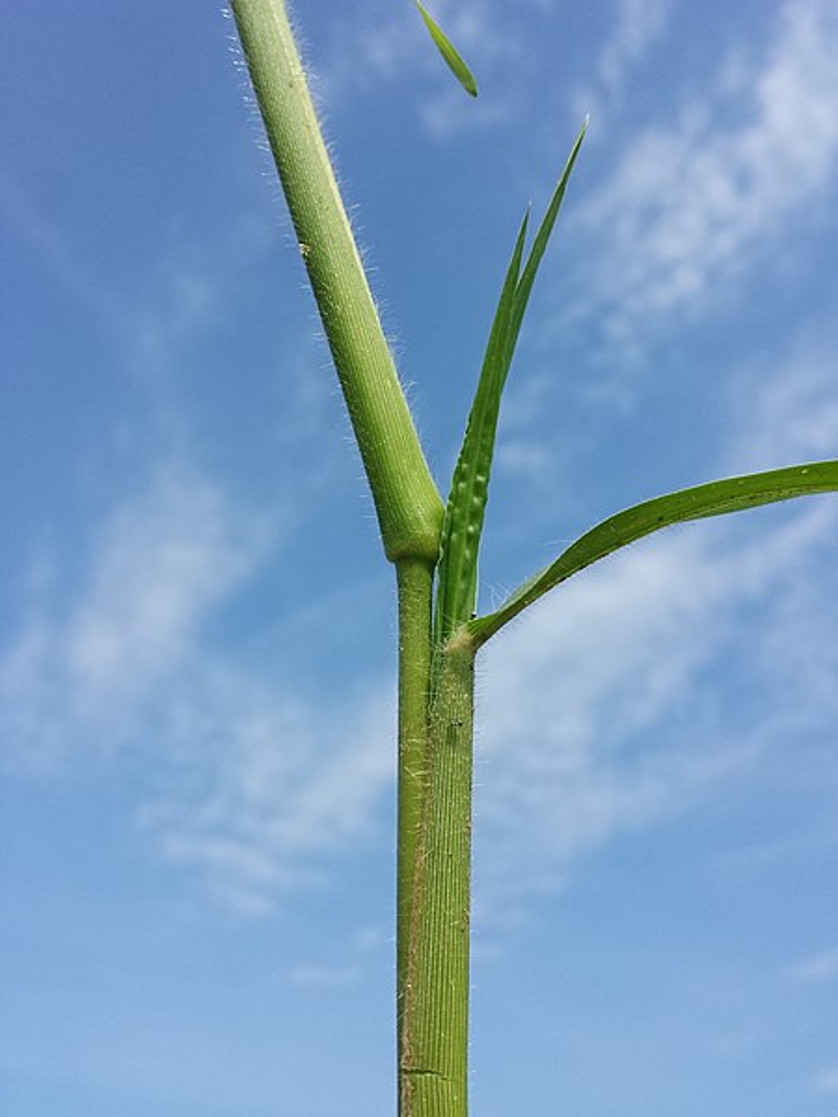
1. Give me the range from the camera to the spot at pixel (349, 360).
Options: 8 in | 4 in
8 in
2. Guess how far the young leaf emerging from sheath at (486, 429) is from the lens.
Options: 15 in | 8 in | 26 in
8 in
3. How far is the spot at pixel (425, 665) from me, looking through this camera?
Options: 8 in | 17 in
8 in
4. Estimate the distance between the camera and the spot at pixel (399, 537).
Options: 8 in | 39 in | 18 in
8 in
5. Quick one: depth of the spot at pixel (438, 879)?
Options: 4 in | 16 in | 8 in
8 in
